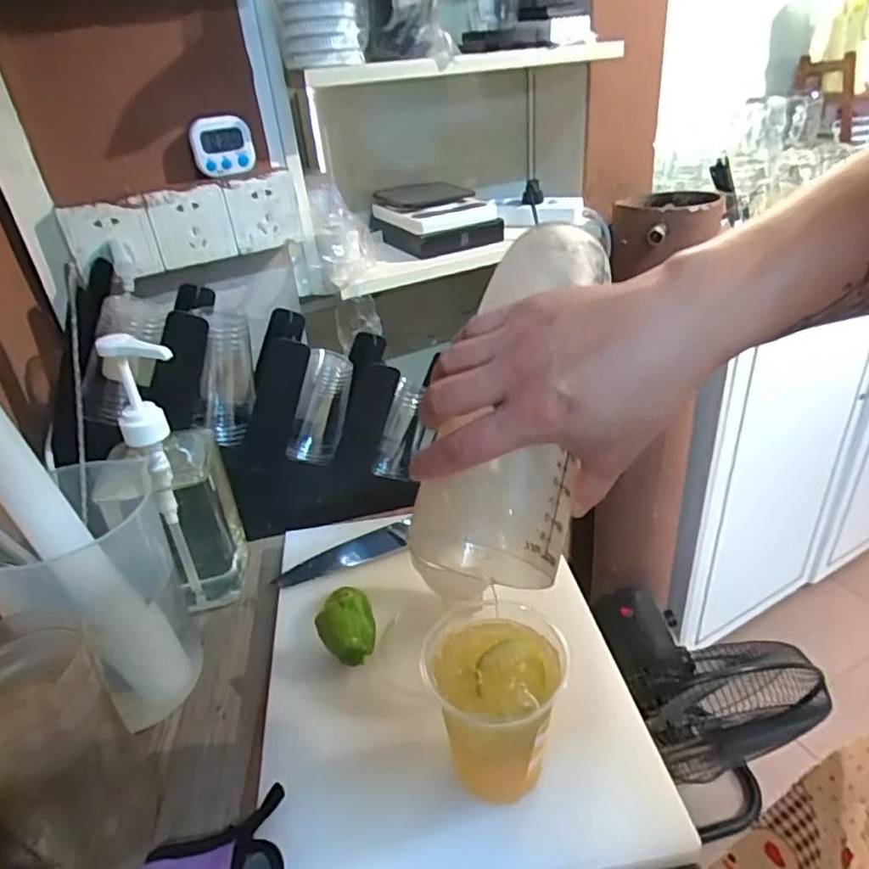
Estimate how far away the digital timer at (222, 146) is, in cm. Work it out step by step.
Opposite edges: (190, 146), (254, 147)
Physical span: about 7.6 cm
Span in pixels = sqrt((254 - 190)^2 + (147 - 146)^2) = 64 px
Focal length: about 610 px
Depth = focal length * physical span / span in pixels = 610 * 7.6 / 64 = 72.4 cm
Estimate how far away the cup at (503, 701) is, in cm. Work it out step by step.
Opposite edges: (495, 599), (494, 803)
Physical span: about 14.5 cm
Span in pixels = sqrt((495 - 494)^2 + (803 - 599)^2) = 204 px
Depth = focal length * physical span / span in pixels = 610 * 14.5 / 204 = 43.4 cm
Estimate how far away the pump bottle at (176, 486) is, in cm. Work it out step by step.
Opposite edges: (108, 334), (233, 600)
Physical span: about 29.8 cm
Span in pixels = sqrt((233 - 108)^2 + (600 - 334)^2) = 294 px
Depth = focal length * physical span / span in pixels = 610 * 29.8 / 294 = 61.8 cm
